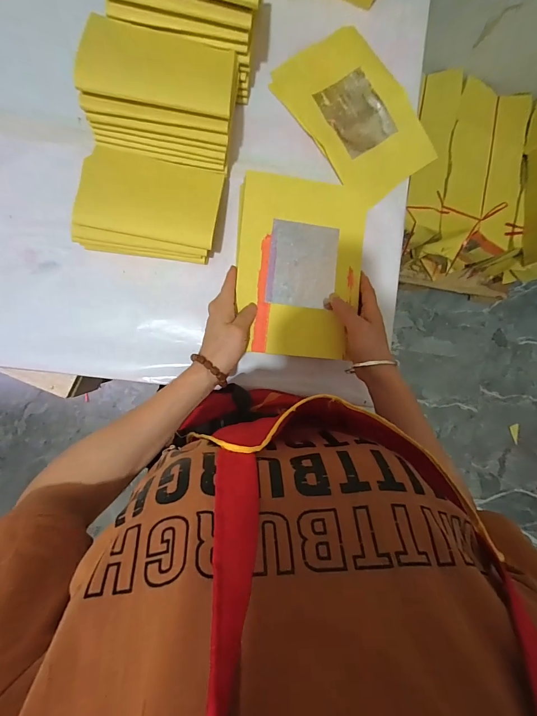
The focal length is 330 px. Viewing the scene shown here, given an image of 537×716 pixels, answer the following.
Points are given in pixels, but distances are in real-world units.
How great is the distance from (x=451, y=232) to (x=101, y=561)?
45.45 inches

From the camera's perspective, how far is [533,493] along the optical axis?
5.052 feet

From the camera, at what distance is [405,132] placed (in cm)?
48.3

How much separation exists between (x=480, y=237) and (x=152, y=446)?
1121mm

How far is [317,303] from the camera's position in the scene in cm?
42.3

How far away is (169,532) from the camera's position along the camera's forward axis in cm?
17.2

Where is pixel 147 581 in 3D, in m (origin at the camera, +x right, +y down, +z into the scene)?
(-0.057, 0.106, 0.157)

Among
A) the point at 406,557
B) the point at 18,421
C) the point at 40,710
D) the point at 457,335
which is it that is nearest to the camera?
the point at 40,710

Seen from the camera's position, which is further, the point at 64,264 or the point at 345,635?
the point at 64,264

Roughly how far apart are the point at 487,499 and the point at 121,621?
1.74m

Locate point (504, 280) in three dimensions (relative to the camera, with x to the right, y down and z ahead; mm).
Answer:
(919, -302, 1285)

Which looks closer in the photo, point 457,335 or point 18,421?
point 18,421

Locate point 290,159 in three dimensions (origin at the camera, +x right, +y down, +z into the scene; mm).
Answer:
(32, -288, 478)

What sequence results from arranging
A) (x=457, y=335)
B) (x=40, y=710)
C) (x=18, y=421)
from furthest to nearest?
(x=457, y=335) > (x=18, y=421) > (x=40, y=710)

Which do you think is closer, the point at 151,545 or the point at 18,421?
the point at 151,545

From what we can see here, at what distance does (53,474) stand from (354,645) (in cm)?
28.2

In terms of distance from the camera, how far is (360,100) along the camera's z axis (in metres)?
0.48

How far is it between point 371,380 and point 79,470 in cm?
32.0

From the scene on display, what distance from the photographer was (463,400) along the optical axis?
4.905 ft

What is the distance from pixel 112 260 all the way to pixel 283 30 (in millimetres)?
417

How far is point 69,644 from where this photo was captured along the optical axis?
0.14 metres

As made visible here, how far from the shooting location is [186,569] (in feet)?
0.51

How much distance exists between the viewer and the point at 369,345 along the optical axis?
0.39 meters
